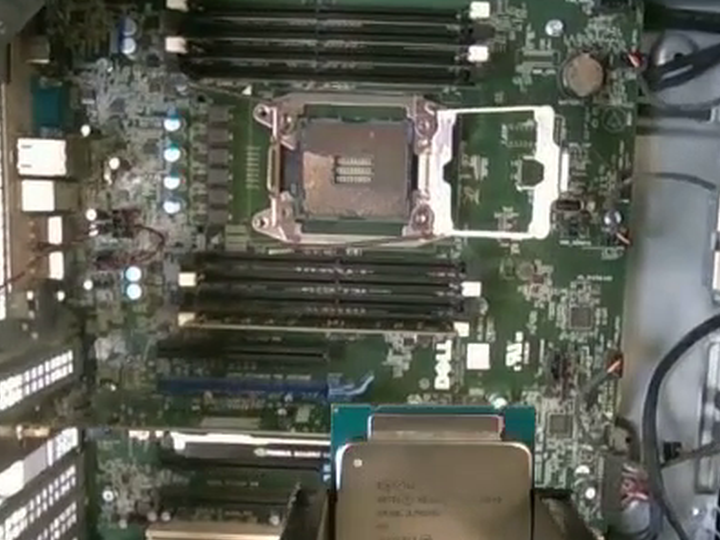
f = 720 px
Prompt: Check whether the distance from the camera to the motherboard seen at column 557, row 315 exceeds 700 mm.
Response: No.

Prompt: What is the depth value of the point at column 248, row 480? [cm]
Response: 38.8 cm from the camera.

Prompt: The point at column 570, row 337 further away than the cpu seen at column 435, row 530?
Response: Yes.

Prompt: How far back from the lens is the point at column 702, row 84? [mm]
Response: 379 mm, roughly.

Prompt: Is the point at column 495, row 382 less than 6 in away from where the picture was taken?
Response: No.

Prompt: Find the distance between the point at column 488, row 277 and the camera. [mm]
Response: It's about 375 mm away.

